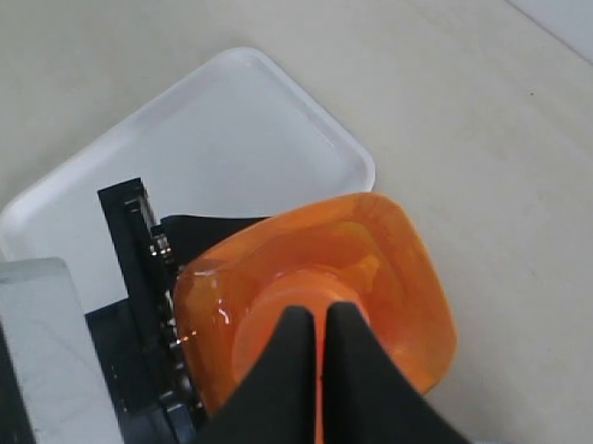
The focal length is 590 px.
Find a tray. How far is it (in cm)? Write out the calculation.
Pixel: (226, 137)
Edges: (1, 248), (323, 109)
Size in the image = √((323 - 1)² + (248 - 109)²) = 351 px
Real size ≈ 25.7 cm
Distance from the camera = focal length · real size / size in the image = 590 · 25.7 / 351 = 43.2 cm
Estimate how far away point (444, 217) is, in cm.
38.6
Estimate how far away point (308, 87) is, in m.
0.45
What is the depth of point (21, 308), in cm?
18.0
